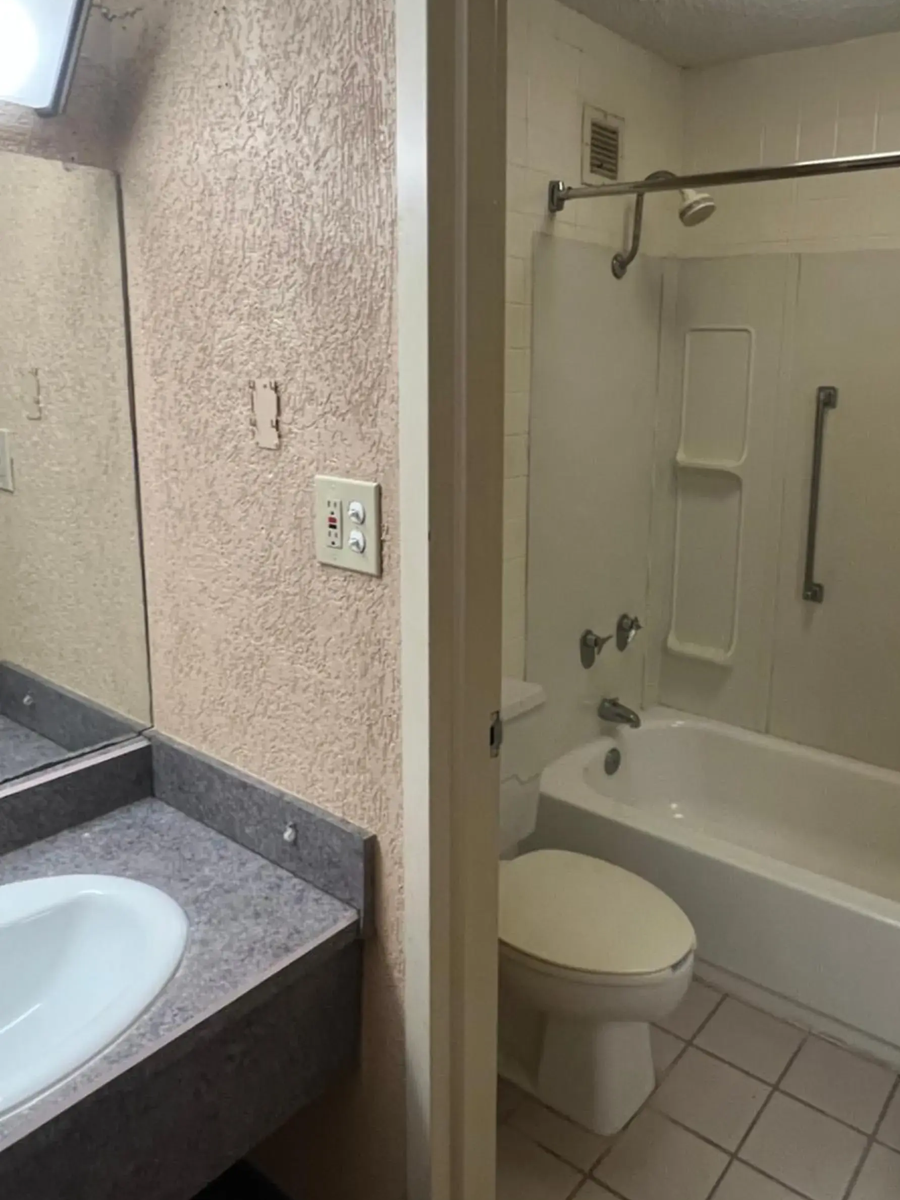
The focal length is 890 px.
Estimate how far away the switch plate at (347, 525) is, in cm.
112.7
